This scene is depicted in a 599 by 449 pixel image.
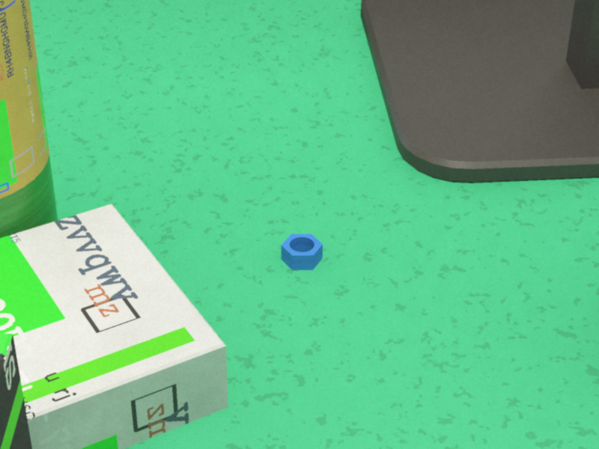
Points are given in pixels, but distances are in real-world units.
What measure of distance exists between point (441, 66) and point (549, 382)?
18.9 cm

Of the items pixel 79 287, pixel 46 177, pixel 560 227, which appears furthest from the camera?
pixel 560 227

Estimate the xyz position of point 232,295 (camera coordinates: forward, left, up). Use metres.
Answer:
(0.428, 0.023, -0.024)

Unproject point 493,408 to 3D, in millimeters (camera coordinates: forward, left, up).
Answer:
(384, -60, -57)

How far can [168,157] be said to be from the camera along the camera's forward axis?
1.634 ft

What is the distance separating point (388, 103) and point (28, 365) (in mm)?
218

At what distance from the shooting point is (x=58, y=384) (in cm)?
35.3

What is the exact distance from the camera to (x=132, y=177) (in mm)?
486

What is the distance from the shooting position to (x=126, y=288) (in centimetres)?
38.8

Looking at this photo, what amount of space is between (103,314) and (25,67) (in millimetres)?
83

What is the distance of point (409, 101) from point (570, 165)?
7.4cm

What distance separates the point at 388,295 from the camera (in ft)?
1.41

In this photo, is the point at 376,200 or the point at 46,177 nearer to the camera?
the point at 46,177

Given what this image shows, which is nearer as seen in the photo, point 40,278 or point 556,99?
point 40,278

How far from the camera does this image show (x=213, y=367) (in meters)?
0.37

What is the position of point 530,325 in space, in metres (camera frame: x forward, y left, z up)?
(0.416, -0.077, -0.034)

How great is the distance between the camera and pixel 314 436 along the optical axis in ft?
1.23

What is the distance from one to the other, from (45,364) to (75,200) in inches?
4.90

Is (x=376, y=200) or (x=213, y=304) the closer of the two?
(x=213, y=304)

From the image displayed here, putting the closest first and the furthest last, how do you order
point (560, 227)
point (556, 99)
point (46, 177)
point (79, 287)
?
point (79, 287)
point (46, 177)
point (560, 227)
point (556, 99)

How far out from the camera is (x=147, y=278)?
1.286 ft

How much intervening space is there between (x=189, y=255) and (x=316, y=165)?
0.08 metres

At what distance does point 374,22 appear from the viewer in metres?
0.57
